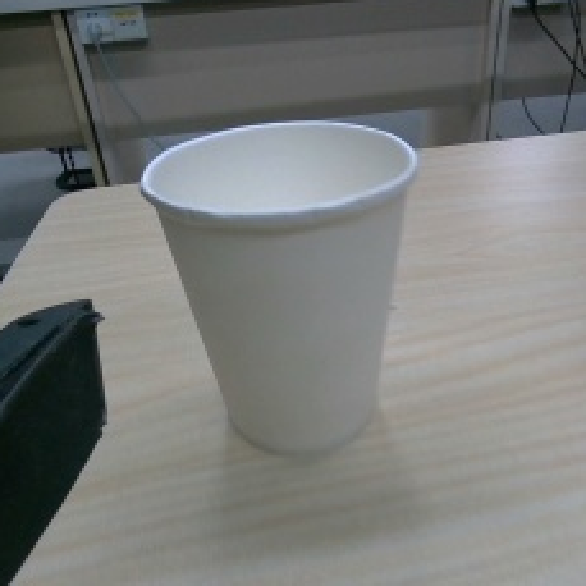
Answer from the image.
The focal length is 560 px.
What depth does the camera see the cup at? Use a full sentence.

The cup appears at a camera distance of 13.7 centimetres.

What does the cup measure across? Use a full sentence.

The width of the cup is 6.0 centimetres.

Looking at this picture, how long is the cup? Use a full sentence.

The actual length of the cup is close to 10.2 centimetres.

